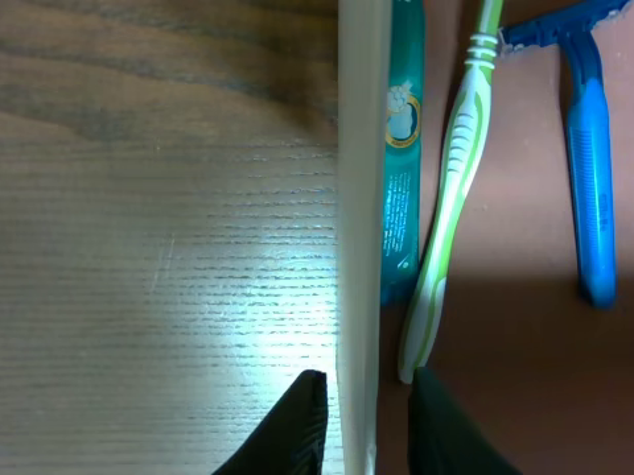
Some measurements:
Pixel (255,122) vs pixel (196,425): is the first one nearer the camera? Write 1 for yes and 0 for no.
1

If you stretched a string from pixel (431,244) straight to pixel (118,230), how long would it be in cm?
Pixel (431,244) and pixel (118,230) sit about 11.3 centimeters from each other.

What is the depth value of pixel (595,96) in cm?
The camera sees pixel (595,96) at a depth of 13.7 centimeters.

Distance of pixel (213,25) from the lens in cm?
Pixel (213,25) lies at roughly 13.4 centimeters from the camera.

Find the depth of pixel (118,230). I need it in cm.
In this image, the depth of pixel (118,230) is roughly 15.8 centimeters.

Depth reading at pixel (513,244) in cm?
The depth of pixel (513,244) is 16.3 centimeters.

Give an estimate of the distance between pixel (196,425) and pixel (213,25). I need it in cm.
From pixel (196,425) to pixel (213,25) it is 15.8 centimeters.

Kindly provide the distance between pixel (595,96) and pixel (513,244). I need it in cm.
The straight-line distance between pixel (595,96) and pixel (513,244) is 6.0 centimeters.

